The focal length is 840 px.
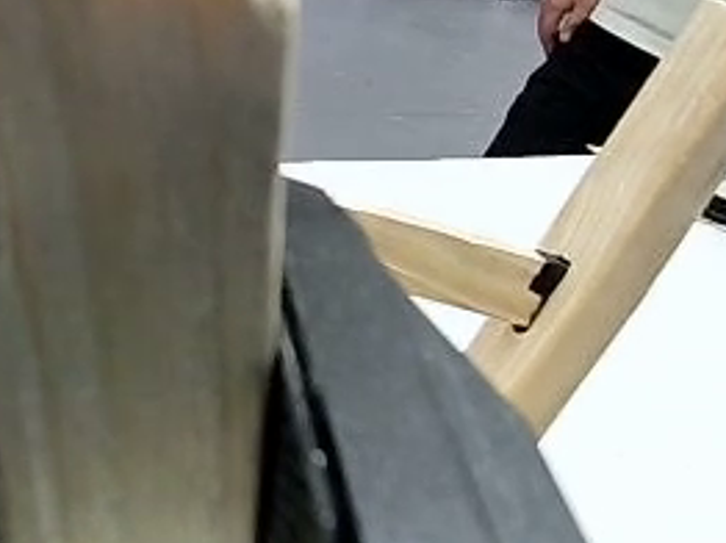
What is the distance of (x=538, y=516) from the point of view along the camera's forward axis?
0.201ft

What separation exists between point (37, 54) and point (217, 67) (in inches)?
0.47

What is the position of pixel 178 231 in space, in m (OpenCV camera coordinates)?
(-0.013, -0.003, 0.058)

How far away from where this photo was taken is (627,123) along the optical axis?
198 mm

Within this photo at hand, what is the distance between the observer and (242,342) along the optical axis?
6.4cm

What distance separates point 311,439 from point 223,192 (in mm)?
18

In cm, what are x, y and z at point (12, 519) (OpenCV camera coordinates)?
(-3.0, 2.2, 7.1)

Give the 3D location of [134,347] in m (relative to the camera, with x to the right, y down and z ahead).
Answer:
(-0.017, 0.006, 0.063)

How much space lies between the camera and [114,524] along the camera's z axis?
73mm

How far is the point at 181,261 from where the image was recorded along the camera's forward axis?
59mm

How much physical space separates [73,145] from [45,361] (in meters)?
0.018

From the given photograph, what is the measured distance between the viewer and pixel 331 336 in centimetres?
6.4

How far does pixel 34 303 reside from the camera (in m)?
0.059

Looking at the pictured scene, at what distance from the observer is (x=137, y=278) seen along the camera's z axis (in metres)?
0.059

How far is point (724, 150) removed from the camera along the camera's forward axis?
0.595 ft
